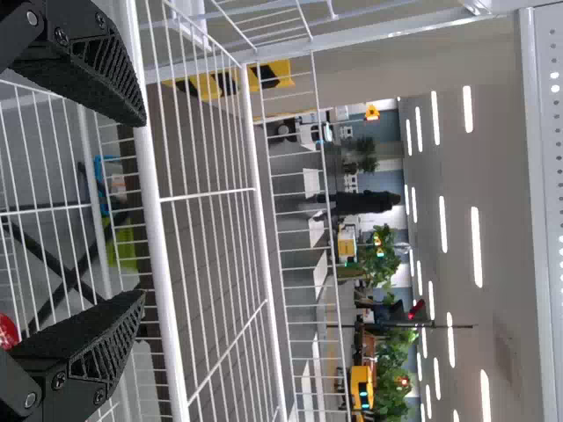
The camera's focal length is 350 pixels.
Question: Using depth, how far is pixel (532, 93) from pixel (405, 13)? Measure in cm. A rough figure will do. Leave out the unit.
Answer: 114

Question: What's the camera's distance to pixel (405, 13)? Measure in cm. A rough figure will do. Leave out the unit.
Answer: 133

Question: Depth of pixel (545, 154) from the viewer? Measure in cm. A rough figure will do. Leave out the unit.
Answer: 41

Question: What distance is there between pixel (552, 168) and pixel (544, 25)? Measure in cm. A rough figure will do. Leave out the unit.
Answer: 16

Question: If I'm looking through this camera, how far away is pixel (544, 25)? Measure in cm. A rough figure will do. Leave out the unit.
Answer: 39

